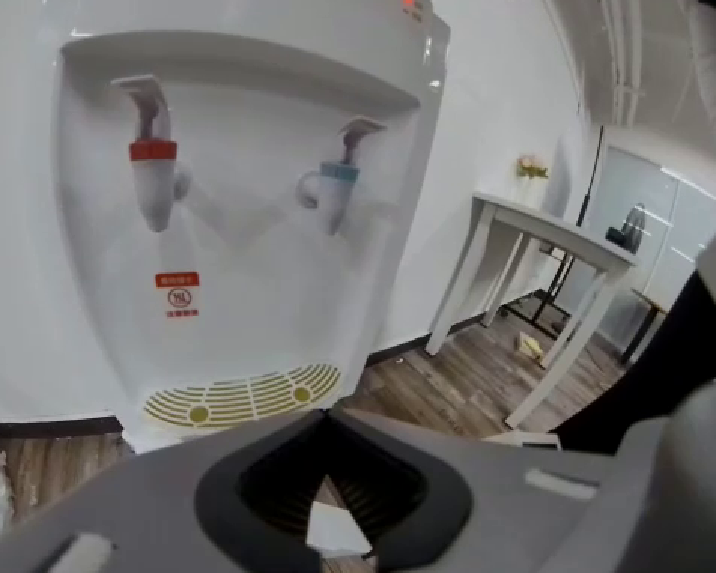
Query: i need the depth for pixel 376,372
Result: The camera is 87.2 centimeters from pixel 376,372.
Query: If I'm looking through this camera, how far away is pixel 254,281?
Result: About 17.8 centimeters from the camera.
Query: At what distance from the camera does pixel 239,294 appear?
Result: Around 17.5 centimeters.
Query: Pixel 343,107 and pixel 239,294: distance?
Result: 17.0 centimeters or so.
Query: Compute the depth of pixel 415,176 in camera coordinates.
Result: Close to 18.8 centimeters.
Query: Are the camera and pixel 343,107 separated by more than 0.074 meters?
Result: yes
